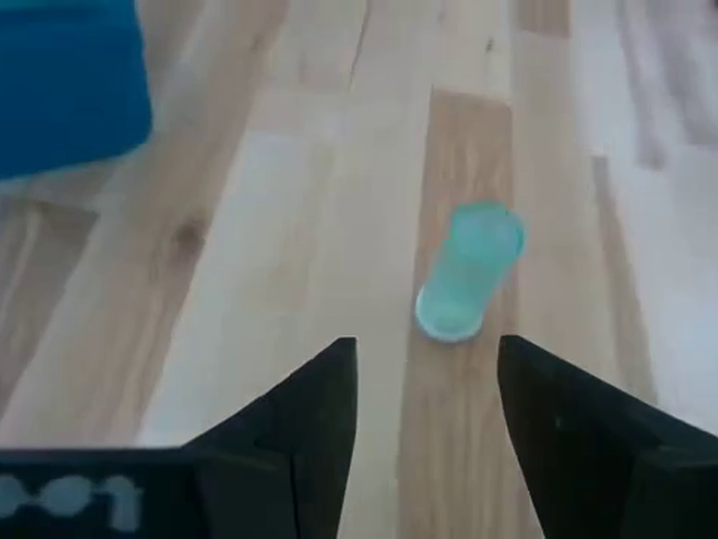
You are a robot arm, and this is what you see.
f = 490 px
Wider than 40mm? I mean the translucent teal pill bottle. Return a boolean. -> False
